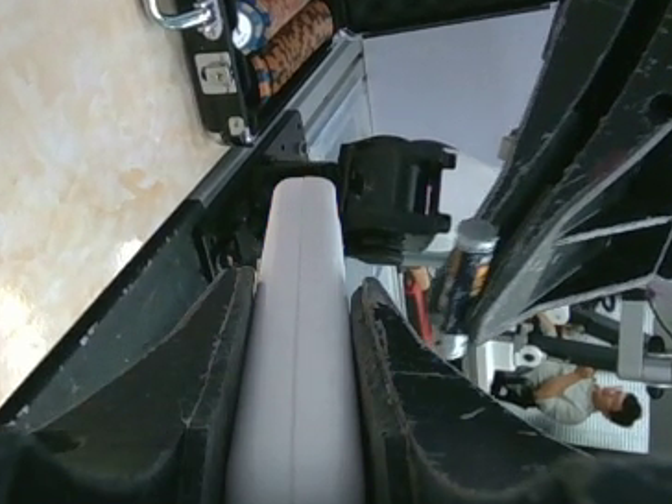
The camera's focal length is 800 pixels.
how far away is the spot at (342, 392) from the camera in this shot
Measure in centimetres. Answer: Roughly 10.3 centimetres.
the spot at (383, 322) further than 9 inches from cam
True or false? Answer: False.
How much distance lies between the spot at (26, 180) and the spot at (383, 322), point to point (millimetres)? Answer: Roughly 318 millimetres.
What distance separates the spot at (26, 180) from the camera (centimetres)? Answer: Roughly 38.8 centimetres.
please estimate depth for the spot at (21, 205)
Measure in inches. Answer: Roughly 15.2 inches.
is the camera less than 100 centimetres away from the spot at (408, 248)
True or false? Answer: True.
